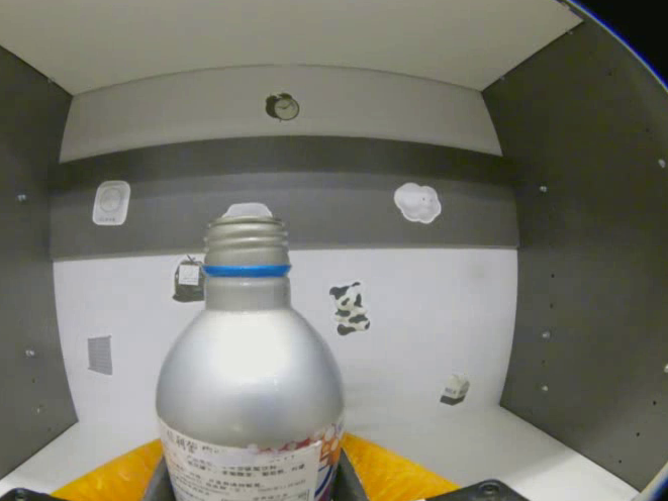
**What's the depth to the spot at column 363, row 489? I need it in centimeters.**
8.1 cm

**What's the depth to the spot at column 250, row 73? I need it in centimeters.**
27.5 cm

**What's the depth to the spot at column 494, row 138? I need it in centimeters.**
32.9 cm

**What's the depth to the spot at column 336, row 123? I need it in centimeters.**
28.8 cm

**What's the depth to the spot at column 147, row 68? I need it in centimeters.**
24.2 cm

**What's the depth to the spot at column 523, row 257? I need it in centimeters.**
30.8 cm

